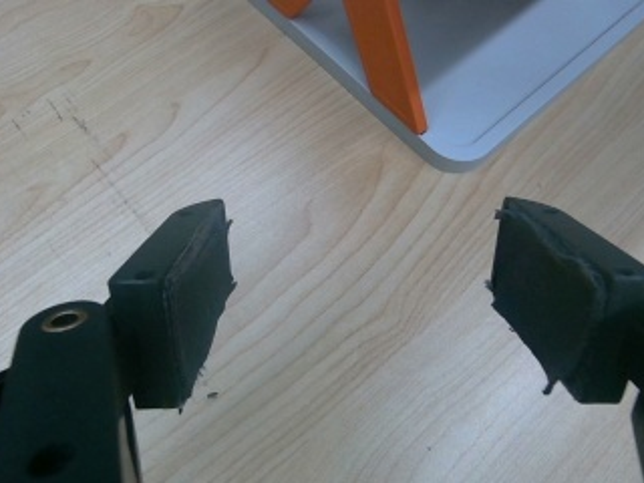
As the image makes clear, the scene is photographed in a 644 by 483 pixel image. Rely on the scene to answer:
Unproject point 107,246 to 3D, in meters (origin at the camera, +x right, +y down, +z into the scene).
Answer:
(-0.104, 0.002, 0.215)

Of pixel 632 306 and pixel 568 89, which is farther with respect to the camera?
pixel 568 89

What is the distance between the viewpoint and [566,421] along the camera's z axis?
0.629ft

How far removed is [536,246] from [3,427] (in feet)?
0.303

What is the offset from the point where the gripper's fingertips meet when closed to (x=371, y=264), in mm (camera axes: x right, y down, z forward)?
(17, 16, 109)

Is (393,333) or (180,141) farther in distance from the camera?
(180,141)

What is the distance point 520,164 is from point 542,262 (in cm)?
17.7

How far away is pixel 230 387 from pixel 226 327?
0.088 ft

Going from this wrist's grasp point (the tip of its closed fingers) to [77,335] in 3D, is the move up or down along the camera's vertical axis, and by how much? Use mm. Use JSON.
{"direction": "down", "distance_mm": 19}

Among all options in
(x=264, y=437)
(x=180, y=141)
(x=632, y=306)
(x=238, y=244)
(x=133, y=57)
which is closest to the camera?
(x=632, y=306)

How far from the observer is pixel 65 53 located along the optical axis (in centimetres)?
25.9

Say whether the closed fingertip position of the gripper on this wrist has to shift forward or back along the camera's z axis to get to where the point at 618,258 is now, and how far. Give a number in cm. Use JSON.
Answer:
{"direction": "back", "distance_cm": 3.2}

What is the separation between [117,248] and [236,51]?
0.137m

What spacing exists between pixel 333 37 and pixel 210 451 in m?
0.228

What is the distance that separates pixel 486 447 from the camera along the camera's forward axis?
0.186 meters

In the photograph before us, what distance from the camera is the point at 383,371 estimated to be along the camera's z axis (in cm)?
19.7

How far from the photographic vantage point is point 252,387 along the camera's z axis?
19.3cm

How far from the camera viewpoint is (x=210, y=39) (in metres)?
0.267

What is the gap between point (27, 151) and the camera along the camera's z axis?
0.233 m

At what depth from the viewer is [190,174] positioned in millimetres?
232

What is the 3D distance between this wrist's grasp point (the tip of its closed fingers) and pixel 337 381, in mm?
110

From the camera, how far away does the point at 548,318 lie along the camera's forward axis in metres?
0.085

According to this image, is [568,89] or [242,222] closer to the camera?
[242,222]

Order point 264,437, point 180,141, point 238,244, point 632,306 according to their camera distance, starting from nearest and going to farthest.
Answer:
point 632,306
point 264,437
point 238,244
point 180,141

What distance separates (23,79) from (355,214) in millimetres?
204

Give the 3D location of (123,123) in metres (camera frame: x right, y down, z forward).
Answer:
(-0.109, -0.065, 0.242)

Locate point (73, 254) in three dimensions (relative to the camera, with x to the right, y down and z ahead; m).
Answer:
(-0.119, 0.006, 0.213)
